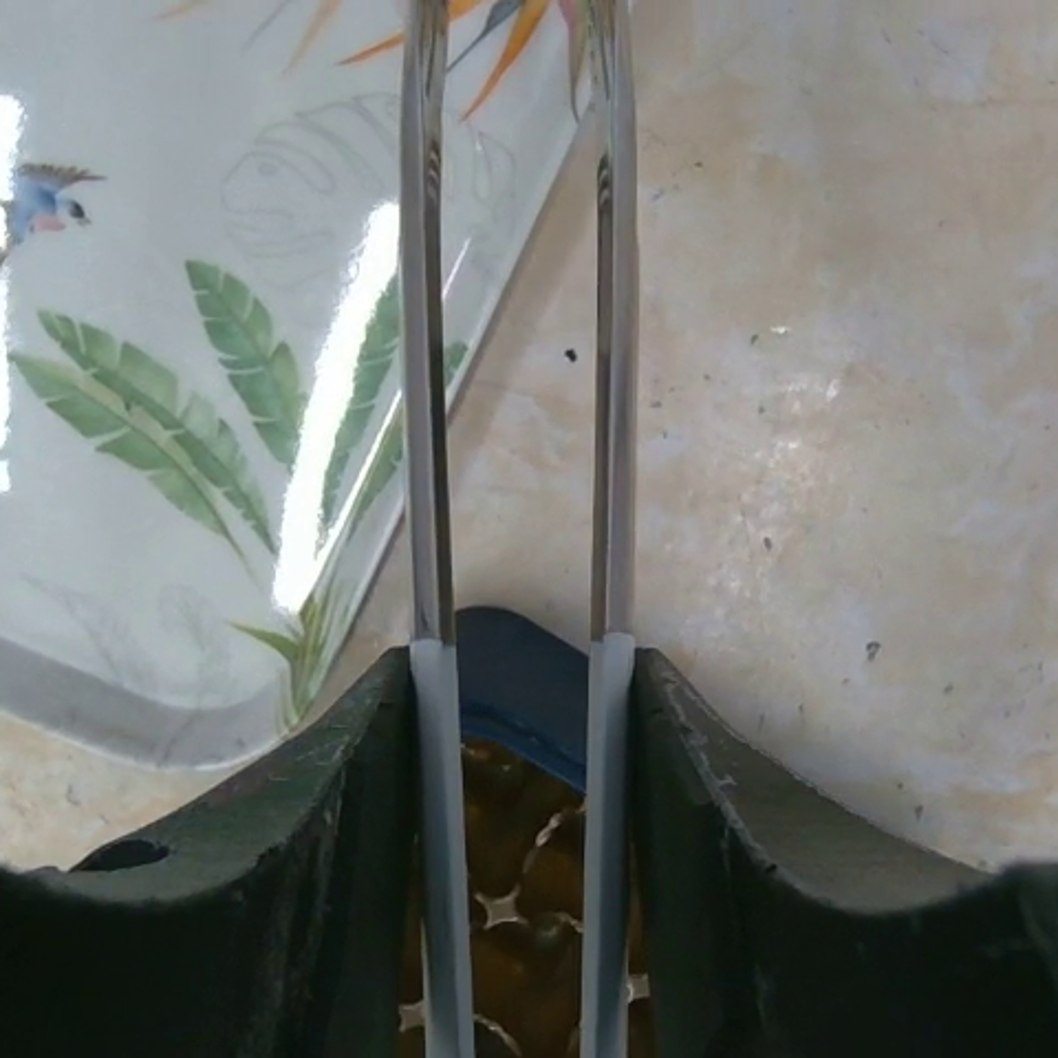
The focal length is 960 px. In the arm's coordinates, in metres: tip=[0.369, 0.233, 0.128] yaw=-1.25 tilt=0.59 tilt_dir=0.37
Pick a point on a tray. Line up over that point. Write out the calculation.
Tray: at (12, 225)
Spot straight below the gripper: (549, 498)
Offset right in the picture ~ -0.128 m
Offset up in the picture ~ 0.069 m
Picture right, in the arm's axes = (cos(yaw), sin(yaw)) = (cos(-1.25), sin(-1.25)) = (0.315, -0.949)
Picture up, in the arm's axes = (-sin(yaw), cos(yaw)) = (0.949, 0.315)
Move = offset right * picture right + offset up * picture up = -0.128 * (0.315, -0.949) + 0.069 * (0.949, 0.315) = (0.025, 0.143) m
Target = tip + move = (0.369, 0.233) + (0.025, 0.143) = (0.394, 0.376) m
Distance to move = sqrt(0.025**2 + 0.143**2) = 0.145 m
Already lined up (within 0.02 m)? 0.145 >= 0.02, so no
